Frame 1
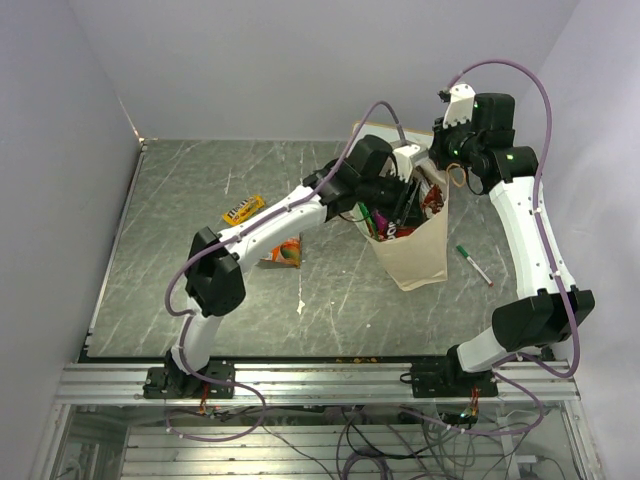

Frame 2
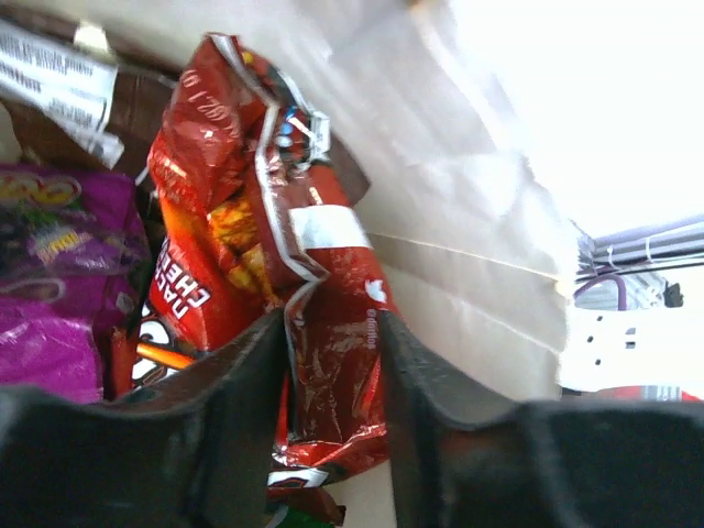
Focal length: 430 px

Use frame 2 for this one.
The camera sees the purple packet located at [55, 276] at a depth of 19.8 cm.
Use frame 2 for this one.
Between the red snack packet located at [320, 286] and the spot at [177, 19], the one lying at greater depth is the spot at [177, 19].
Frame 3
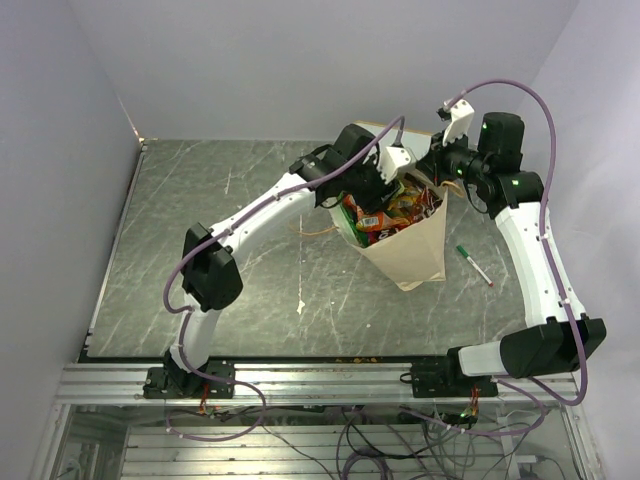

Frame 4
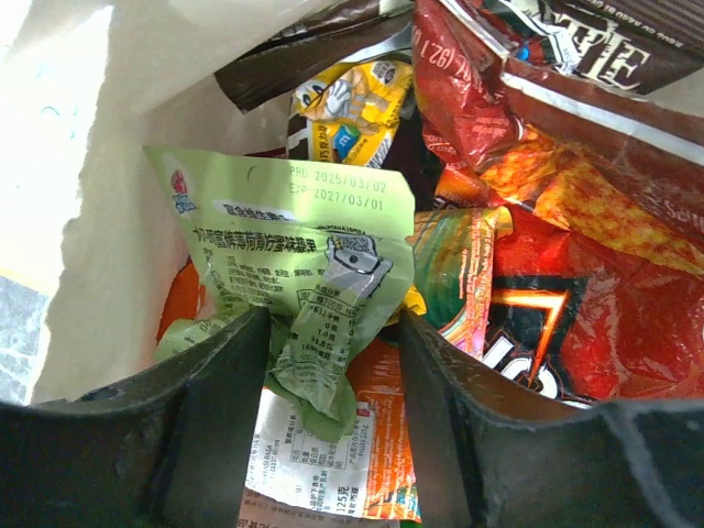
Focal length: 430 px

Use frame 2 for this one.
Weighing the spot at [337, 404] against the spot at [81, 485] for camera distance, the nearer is the spot at [81, 485].
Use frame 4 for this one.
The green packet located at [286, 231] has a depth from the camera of 12.9 cm.
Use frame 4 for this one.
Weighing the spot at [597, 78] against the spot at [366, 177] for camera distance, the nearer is the spot at [366, 177].
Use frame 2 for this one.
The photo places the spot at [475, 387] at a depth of 8.1 cm.
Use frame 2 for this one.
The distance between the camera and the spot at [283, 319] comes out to 13.5 cm.
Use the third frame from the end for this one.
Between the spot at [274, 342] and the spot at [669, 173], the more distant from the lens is the spot at [669, 173].
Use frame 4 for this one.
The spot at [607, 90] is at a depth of 9.6 cm.
